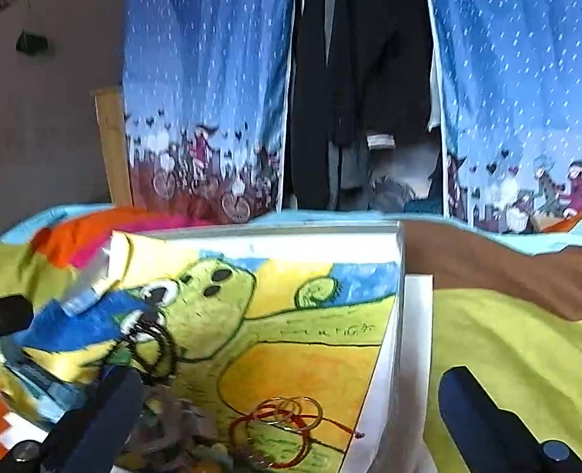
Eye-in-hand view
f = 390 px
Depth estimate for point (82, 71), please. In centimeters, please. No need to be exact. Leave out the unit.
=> 198
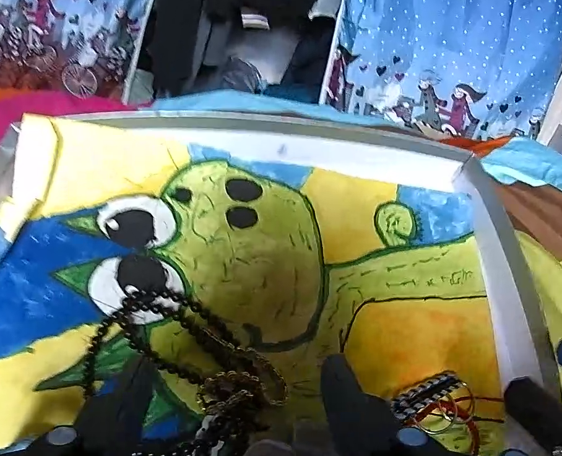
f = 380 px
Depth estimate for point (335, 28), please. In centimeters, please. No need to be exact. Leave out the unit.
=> 81
